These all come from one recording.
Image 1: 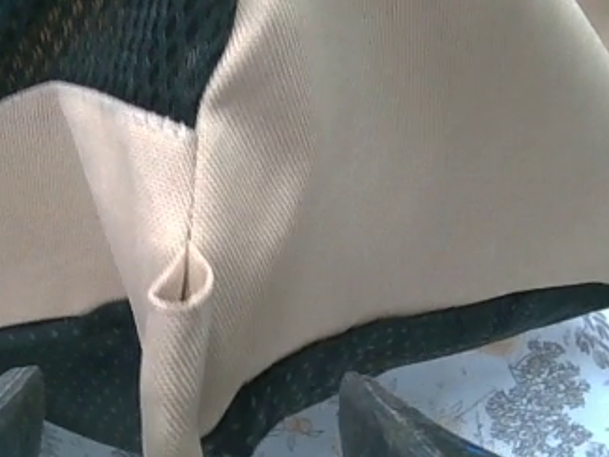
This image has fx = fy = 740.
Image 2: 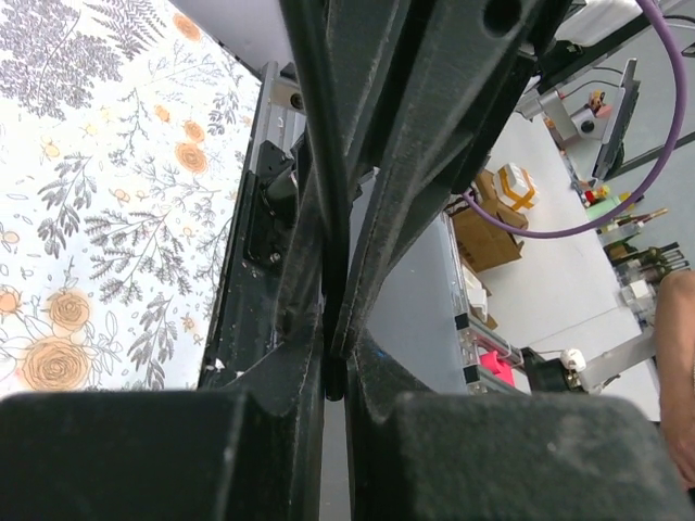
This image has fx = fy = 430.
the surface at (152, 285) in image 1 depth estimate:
129mm.
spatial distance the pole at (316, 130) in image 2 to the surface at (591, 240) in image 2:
2532mm.
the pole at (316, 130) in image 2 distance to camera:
71mm.
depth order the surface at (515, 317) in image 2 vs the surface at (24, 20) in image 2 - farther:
The surface at (515, 317) in image 2.
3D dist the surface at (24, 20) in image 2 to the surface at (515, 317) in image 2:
2254mm.
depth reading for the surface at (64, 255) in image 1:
195mm.
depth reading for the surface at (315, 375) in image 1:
197mm.
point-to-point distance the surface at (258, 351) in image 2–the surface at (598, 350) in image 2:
2007mm.
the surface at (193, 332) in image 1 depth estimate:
125mm.
